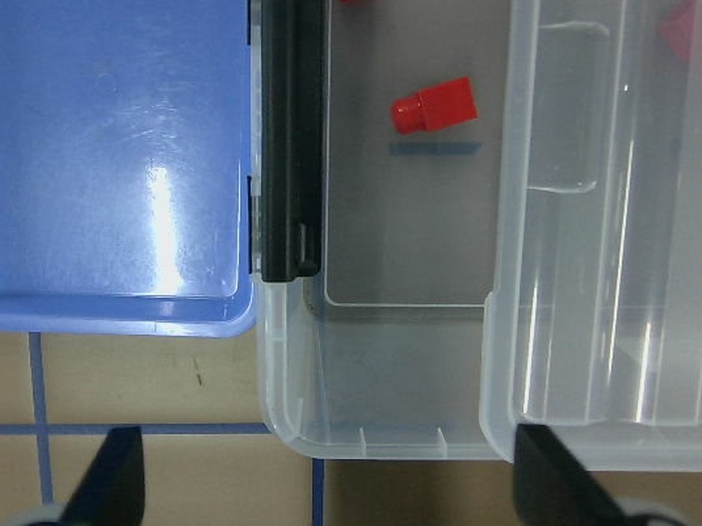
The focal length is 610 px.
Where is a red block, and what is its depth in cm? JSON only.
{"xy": [444, 105], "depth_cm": 43.8}
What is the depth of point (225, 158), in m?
0.483
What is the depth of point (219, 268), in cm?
49.8
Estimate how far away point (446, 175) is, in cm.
48.3
